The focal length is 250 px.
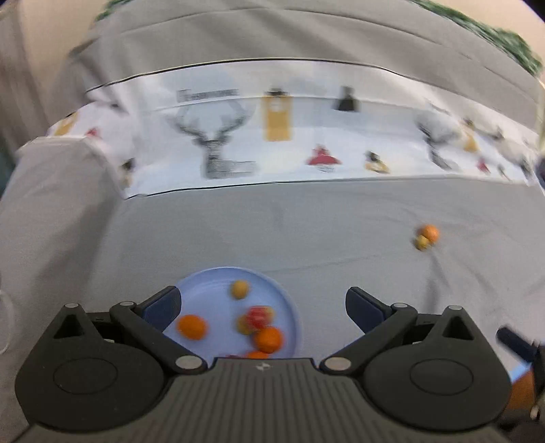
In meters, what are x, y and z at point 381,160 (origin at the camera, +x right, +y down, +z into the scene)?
(0.297, -0.172, 0.584)

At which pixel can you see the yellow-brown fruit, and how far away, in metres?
(240,289), 0.361 metres

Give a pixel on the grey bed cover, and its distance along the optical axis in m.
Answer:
[306,232], 0.454 m

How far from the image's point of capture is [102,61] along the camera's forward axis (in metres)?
0.401

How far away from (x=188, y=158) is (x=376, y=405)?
1.951ft

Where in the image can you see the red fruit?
(258, 315)

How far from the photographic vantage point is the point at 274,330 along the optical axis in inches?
12.31

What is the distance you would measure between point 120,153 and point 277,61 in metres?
0.395

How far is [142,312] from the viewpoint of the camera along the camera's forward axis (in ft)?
0.310

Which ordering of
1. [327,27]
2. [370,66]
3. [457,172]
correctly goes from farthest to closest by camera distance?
1. [457,172]
2. [370,66]
3. [327,27]

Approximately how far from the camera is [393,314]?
0.283 ft

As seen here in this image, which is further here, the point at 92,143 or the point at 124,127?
the point at 124,127

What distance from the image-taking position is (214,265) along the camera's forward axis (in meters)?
0.406

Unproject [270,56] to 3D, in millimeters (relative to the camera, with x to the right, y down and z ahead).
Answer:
(12, -373, 462)

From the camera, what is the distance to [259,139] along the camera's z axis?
22.47 inches

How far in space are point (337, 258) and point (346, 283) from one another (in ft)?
0.158

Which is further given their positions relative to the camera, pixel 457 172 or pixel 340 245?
pixel 457 172

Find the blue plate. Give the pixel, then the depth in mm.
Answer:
(290, 306), 340 mm

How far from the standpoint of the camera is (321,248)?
0.432 meters

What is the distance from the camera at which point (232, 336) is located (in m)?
0.327

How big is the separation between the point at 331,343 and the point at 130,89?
0.638 m
